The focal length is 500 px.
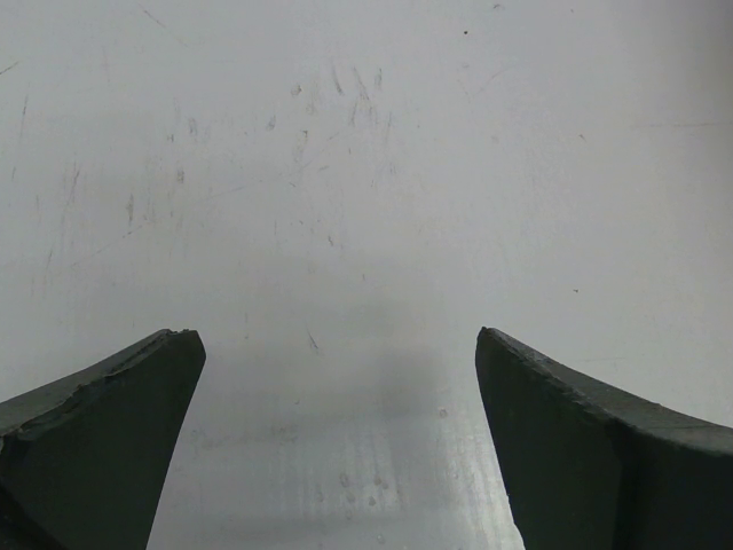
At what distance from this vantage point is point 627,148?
0.24 meters

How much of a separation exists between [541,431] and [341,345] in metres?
0.11

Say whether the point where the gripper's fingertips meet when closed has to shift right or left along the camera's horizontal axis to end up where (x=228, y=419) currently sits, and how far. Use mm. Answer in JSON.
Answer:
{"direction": "left", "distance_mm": 43}

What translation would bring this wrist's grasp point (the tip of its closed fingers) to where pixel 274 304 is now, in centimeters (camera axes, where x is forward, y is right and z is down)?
(5.8, -2.8, -0.8)

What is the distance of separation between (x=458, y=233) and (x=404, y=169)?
3.9 centimetres

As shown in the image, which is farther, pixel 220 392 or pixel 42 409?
pixel 220 392

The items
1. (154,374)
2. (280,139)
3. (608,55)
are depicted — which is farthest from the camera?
(608,55)

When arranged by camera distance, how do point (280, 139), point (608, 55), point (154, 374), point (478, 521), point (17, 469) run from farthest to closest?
point (608, 55)
point (280, 139)
point (478, 521)
point (154, 374)
point (17, 469)

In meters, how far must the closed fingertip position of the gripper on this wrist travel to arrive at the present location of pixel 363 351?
0.06

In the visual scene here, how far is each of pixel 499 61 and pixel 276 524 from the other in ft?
0.78

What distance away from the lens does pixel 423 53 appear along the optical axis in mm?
257

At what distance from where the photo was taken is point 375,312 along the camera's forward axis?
20.8 cm

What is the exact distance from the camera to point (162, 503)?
17.8 cm

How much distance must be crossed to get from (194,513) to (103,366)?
0.328 ft

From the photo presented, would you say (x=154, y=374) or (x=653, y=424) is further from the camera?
(x=154, y=374)

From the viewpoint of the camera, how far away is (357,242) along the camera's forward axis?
0.22 m

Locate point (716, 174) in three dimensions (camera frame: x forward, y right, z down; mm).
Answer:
(243, 165, -47)

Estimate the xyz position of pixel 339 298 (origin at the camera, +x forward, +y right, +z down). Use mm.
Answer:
(209, -12, 10)

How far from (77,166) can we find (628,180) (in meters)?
0.26

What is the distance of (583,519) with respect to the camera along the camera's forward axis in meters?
0.09

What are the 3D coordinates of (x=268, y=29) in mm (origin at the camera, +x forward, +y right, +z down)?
(256, -51, -128)

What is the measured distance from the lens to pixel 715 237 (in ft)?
0.76

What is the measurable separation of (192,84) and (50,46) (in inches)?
3.11

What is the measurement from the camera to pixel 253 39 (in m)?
0.25

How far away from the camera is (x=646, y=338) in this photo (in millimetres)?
213

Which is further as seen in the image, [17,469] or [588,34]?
[588,34]

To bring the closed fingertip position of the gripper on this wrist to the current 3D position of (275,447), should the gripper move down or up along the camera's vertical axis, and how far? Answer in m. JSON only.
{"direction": "down", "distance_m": 0.046}
